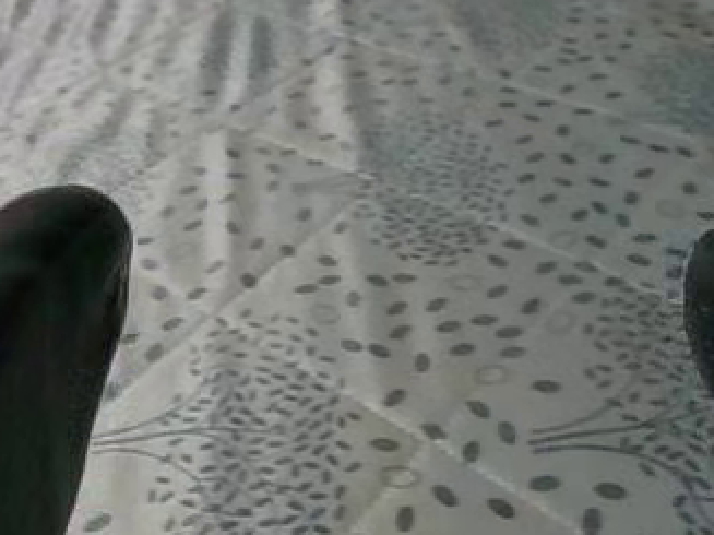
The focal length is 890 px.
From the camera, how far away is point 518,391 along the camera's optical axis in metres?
0.300

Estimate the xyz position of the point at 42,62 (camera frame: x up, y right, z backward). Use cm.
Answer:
(12.3, -18.8, -52.2)

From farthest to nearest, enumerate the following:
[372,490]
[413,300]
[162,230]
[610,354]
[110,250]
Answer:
[162,230] → [413,300] → [610,354] → [372,490] → [110,250]

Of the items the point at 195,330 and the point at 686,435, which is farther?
the point at 195,330

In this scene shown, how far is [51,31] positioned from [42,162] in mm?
152

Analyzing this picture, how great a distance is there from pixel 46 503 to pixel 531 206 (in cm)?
30.6

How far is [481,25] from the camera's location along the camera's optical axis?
493 millimetres

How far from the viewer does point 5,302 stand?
0.073 metres

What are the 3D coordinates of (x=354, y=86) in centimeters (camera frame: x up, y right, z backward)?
(9.5, -0.1, -45.9)

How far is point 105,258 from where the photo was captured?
9.4cm

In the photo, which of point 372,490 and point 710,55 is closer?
point 372,490

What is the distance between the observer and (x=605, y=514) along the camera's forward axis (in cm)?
26.5

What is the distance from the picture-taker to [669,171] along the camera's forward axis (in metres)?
0.378

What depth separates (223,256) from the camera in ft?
1.211

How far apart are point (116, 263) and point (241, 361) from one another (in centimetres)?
23.0

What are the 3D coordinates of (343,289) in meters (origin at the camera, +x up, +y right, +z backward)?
(-0.008, -0.005, -0.346)

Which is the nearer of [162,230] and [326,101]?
[162,230]

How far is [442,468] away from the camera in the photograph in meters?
0.282

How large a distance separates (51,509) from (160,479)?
214 millimetres

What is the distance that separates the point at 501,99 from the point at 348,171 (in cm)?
9.0

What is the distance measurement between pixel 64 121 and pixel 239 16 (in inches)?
5.19

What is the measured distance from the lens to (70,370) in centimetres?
8.6

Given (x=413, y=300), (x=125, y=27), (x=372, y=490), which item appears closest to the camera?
(x=372, y=490)
